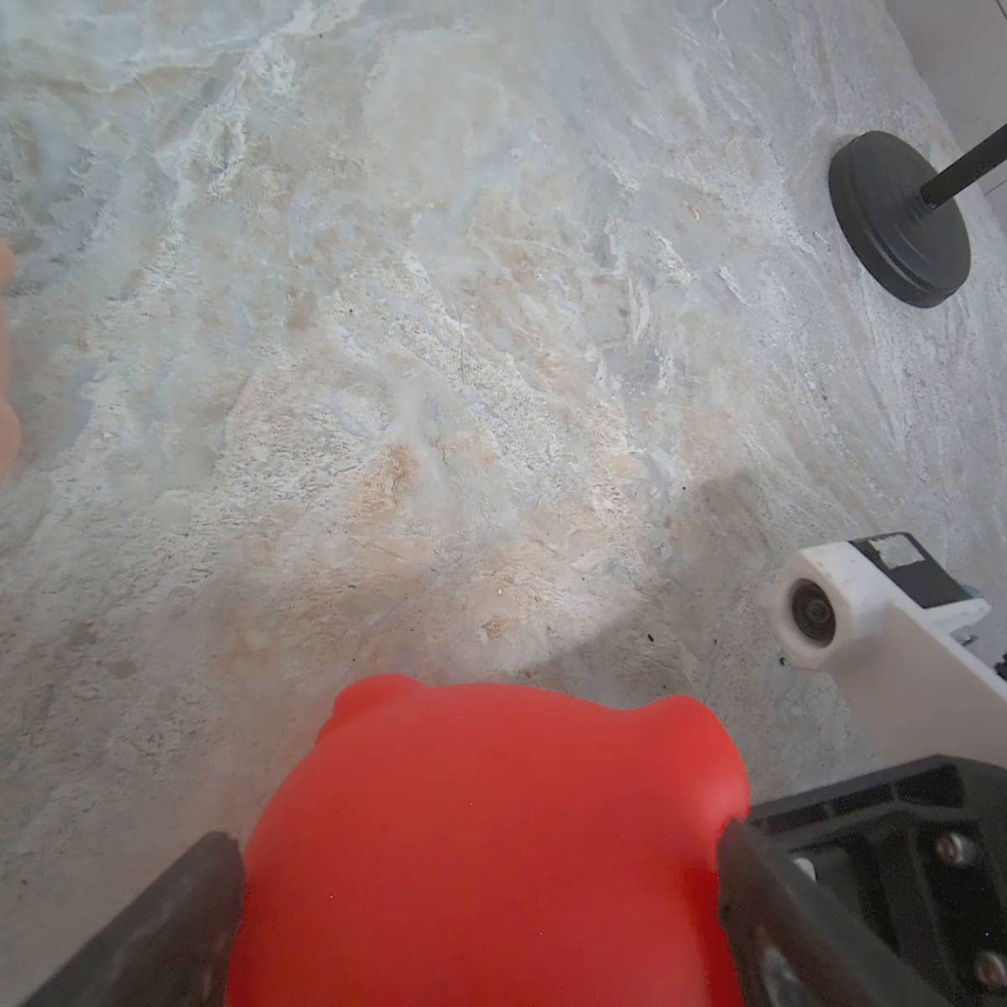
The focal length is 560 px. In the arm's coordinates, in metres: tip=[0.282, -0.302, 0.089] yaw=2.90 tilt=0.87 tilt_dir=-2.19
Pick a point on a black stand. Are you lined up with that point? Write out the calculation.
Black stand: at (898, 215)
Going straight down, the gripper lands at: (483, 843)
Offset right in the image ≈ 0.306 m
Offset up in the image ≈ 0.300 m
Image right, in the arm's axes = (cos(yaw), sin(yaw)) = (cos(2.90), sin(2.90)) = (-0.971, 0.239)
Image up, in the arm's axes = (-sin(yaw), cos(yaw)) = (-0.239, -0.971)
Move = offset right · image right + offset up · image up = 0.306 · (-0.971, 0.239) + 0.300 · (-0.239, -0.971) = (-0.369, -0.218) m
Goal = tip + move = (0.282, -0.302) + (-0.369, -0.218) = (-0.087, -0.520) m
Distance to move = √((-0.369)² + (-0.218)²) = 0.429 m
Lined up (within 0.02 m)? 0.429 ≥ 0.02, so no
